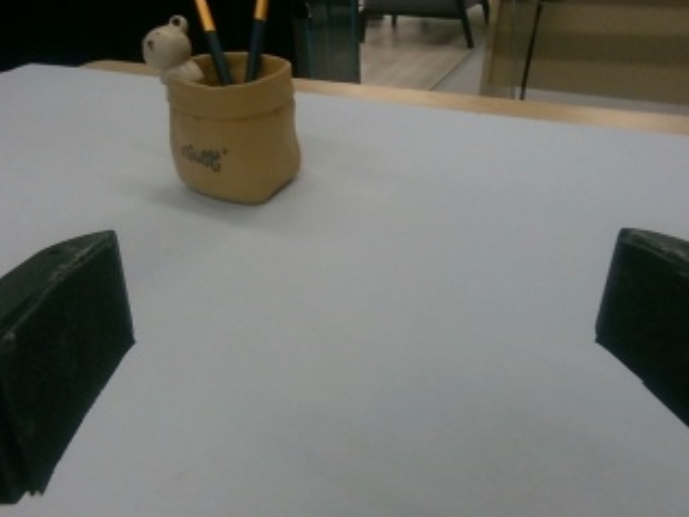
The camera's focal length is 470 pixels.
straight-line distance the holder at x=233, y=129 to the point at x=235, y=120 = 6 mm
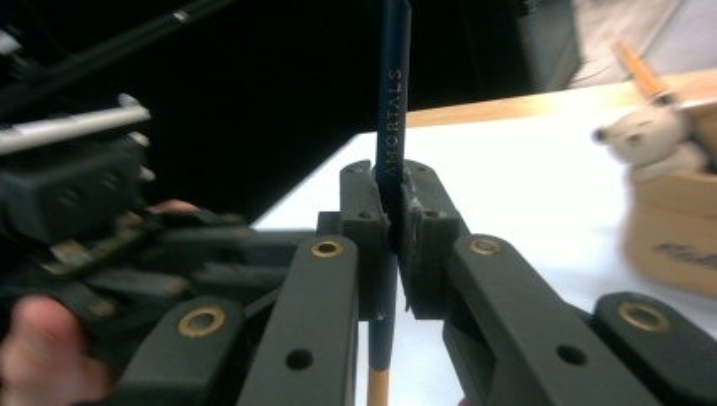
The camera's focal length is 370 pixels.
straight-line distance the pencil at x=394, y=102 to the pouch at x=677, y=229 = 163 mm
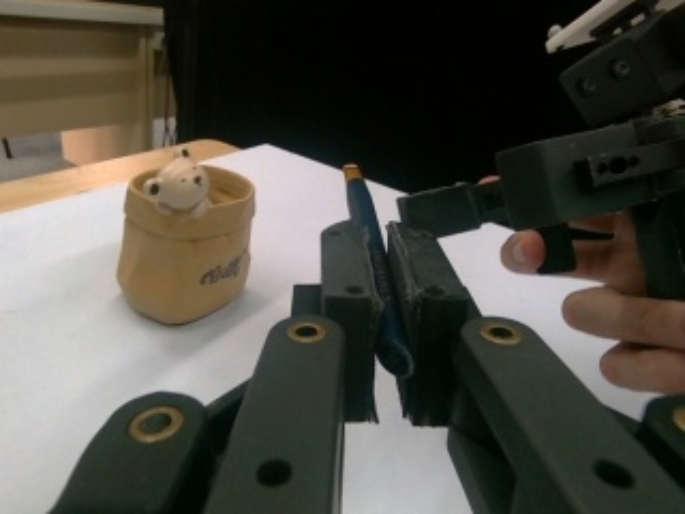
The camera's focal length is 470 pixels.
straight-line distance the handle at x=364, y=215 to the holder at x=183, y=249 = 161 mm
